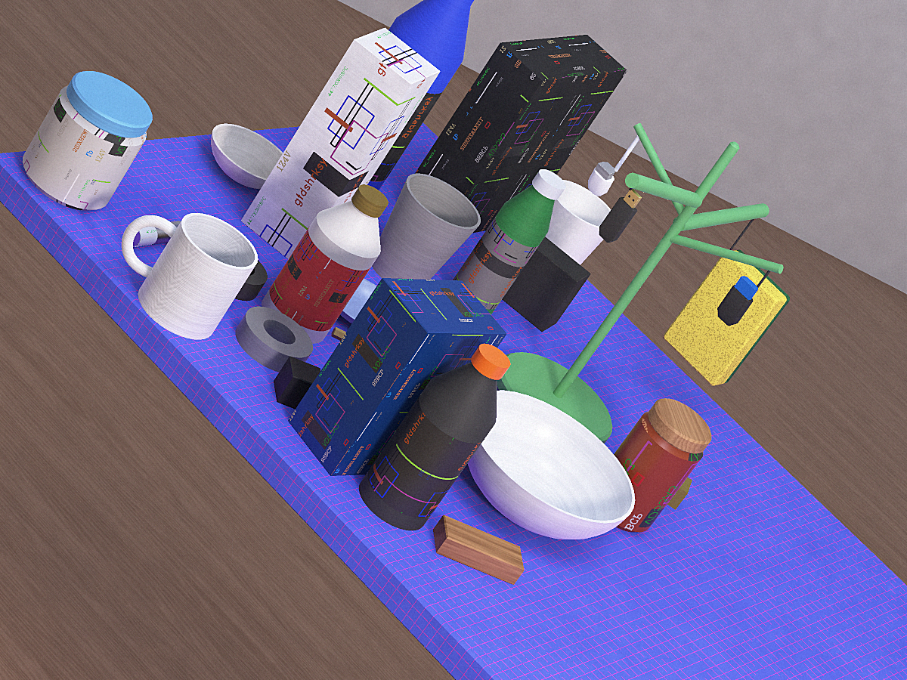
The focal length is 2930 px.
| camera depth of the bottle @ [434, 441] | 7.9 ft |
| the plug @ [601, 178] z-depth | 8.9 ft |
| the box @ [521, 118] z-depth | 9.4 ft |
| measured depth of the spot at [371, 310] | 8.0 ft |
